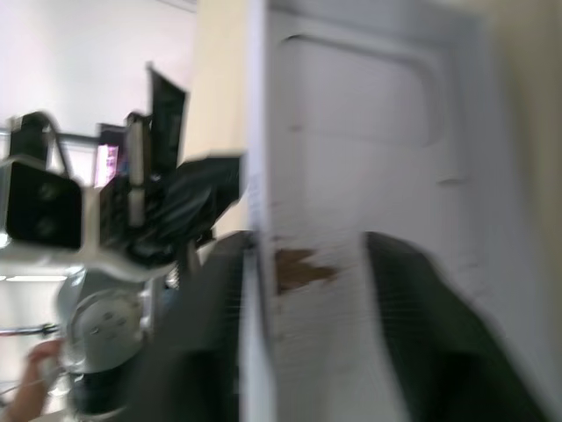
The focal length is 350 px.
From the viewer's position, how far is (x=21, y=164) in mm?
162

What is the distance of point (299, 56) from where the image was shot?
11.4 centimetres

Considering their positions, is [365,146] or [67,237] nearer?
[365,146]

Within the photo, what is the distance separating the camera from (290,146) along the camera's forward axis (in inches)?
4.20

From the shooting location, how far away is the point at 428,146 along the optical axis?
0.389 ft

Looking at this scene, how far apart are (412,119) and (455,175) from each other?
0.96 inches

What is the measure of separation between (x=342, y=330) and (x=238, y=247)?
39mm

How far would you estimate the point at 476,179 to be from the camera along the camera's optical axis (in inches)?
4.66

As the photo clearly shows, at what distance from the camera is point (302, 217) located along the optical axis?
10.1 cm

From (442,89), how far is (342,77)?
39 millimetres

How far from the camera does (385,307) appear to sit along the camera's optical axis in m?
0.08

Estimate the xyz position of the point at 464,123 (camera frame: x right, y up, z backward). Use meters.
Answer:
(0.067, 0.031, -0.123)

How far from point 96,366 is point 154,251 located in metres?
0.16

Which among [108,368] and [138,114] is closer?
[138,114]

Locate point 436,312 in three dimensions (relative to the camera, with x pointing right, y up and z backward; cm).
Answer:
(3.0, -1.9, -6.5)

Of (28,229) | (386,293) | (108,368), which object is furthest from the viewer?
(108,368)

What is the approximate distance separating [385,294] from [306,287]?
0.078 feet

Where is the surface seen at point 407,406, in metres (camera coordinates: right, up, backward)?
(0.029, -0.043, -0.075)

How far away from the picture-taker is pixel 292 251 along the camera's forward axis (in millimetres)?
98

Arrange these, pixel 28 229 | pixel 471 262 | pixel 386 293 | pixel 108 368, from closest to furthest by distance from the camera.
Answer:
pixel 386 293 < pixel 471 262 < pixel 28 229 < pixel 108 368

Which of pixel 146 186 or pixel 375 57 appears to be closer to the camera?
pixel 375 57

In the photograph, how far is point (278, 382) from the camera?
0.296ft
